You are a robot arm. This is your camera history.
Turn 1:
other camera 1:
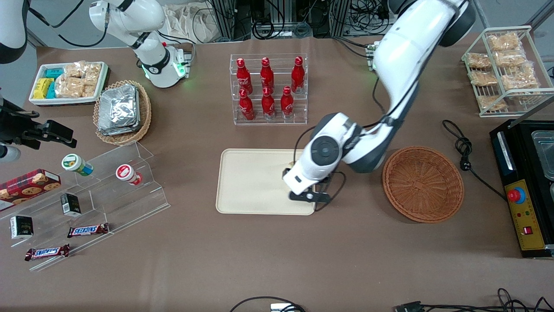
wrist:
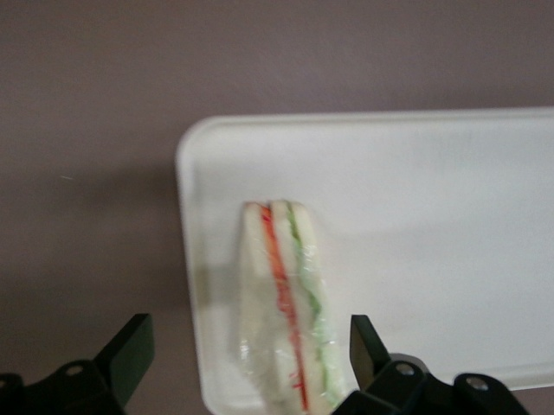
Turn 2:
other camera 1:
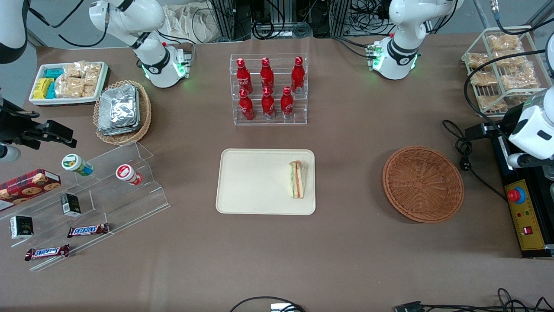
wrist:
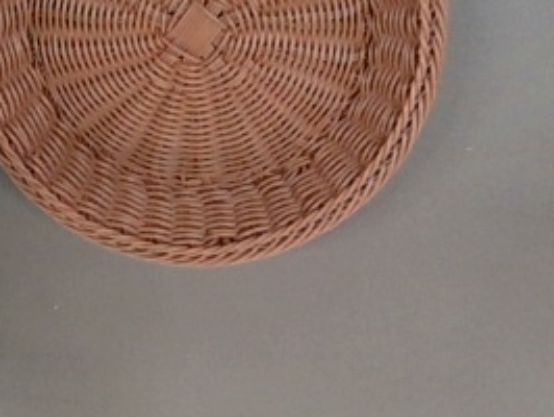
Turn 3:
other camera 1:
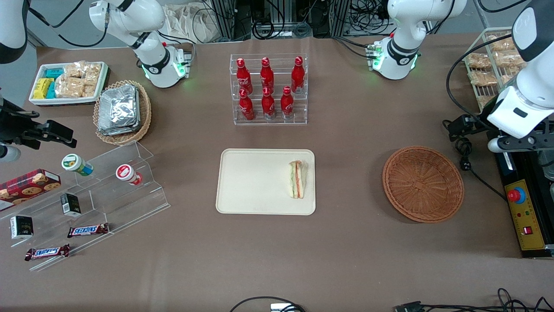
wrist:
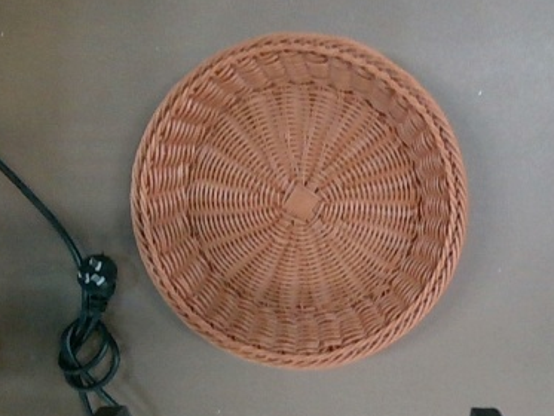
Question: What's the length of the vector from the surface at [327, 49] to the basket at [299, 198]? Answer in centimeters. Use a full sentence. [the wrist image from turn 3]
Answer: The actual distance between the surface at [327, 49] and the basket at [299, 198] is close to 13.7 centimetres.

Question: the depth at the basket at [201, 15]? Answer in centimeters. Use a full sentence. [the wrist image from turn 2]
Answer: The basket at [201, 15] is at a depth of 50.8 centimetres.

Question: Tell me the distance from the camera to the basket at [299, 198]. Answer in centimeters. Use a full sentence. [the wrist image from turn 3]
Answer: From the lens, the basket at [299, 198] is about 53.9 centimetres away.

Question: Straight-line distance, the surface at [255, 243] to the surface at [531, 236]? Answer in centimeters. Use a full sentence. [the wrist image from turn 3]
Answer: In the real scene, the surface at [255, 243] and the surface at [531, 236] are separated by 26.3 centimetres, point to point.

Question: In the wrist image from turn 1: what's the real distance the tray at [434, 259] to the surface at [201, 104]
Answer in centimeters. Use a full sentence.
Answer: A straight line from the tray at [434, 259] to the surface at [201, 104] would be 23.6 centimetres long.

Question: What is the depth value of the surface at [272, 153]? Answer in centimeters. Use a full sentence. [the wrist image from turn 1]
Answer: The photo places the surface at [272, 153] at a depth of 26.0 centimetres.

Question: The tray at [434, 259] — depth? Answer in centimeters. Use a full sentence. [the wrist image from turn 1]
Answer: The camera sees the tray at [434, 259] at a depth of 29.8 centimetres.

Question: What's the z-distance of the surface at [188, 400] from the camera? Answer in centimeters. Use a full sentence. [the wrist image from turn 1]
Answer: The depth of the surface at [188, 400] is 30.7 centimetres.

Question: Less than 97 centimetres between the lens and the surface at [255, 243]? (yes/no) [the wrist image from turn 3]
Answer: Yes

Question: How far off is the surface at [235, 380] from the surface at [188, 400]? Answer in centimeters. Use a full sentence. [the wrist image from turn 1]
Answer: A straight line from the surface at [188, 400] to the surface at [235, 380] would be 4.9 centimetres long.

